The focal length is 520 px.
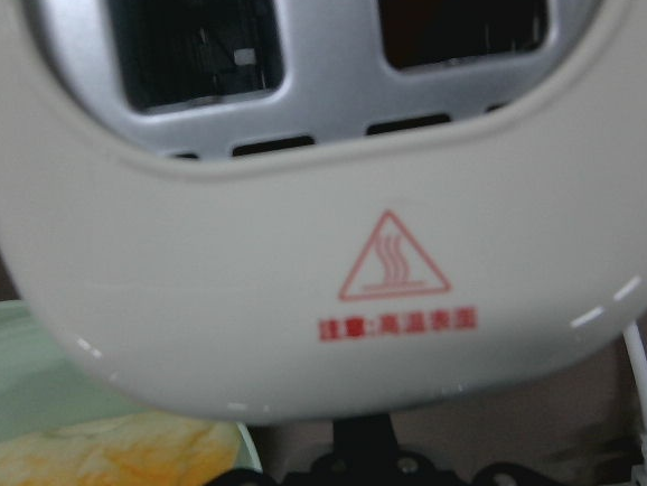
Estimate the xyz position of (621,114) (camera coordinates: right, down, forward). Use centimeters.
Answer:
(4.6, -2.0, 8.0)

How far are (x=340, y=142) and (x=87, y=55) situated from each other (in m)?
0.042

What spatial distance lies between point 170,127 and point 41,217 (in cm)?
2.5

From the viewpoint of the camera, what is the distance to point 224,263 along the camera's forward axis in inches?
3.29

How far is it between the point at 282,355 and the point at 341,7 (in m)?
0.057

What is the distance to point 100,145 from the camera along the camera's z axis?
0.081 metres

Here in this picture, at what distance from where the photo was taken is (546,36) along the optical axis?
0.081m

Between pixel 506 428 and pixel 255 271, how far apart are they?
218mm

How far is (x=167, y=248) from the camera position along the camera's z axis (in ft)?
0.274

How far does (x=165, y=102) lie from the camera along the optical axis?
100mm

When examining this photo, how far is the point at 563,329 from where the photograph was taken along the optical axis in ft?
0.282

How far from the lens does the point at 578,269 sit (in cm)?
8.3

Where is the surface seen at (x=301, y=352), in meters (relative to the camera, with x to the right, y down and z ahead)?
(-0.004, 0.018, 0.086)

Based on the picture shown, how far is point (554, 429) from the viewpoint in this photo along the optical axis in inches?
10.08

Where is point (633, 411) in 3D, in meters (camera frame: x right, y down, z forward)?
(0.152, 0.083, 0.254)

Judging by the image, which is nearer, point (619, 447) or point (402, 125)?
point (402, 125)

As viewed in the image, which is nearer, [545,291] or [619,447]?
[545,291]

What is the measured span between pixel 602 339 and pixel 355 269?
0.045 meters

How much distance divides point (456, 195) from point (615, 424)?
234 millimetres

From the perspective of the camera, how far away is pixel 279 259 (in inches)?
3.27

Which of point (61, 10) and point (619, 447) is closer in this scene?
point (61, 10)
